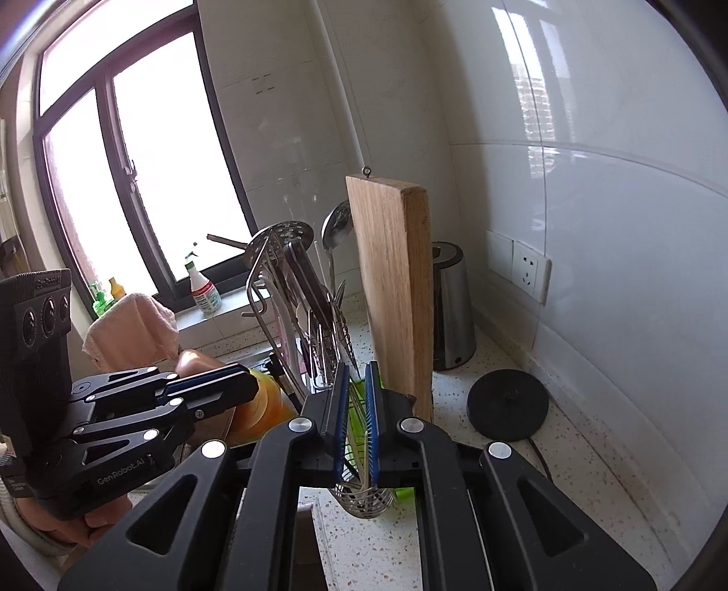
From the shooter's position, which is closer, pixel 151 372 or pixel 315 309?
pixel 151 372

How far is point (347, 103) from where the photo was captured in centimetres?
43.7

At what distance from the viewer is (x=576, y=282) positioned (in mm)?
321

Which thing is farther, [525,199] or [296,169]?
[296,169]

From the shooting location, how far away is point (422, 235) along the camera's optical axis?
0.558ft

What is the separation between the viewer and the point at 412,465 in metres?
0.070

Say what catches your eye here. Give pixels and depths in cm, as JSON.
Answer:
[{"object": "steel kettle", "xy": [451, 309], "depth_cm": 50.7}, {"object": "wall socket", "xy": [530, 271], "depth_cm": 41.4}]

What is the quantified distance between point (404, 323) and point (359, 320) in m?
0.553

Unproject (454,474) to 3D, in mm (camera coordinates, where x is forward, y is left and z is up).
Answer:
(59, -24, -43)

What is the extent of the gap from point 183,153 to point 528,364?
108.6 cm

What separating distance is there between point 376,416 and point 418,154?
0.562 metres

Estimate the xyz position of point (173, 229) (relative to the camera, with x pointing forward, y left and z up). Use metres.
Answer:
(0.767, 0.622, 0.253)

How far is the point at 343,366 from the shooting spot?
0.117 metres

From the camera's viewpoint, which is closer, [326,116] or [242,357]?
[326,116]

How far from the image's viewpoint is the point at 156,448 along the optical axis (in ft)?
0.279

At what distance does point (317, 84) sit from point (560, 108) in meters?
0.563

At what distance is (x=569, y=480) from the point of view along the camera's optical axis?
28.0 centimetres

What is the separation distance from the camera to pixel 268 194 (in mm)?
656
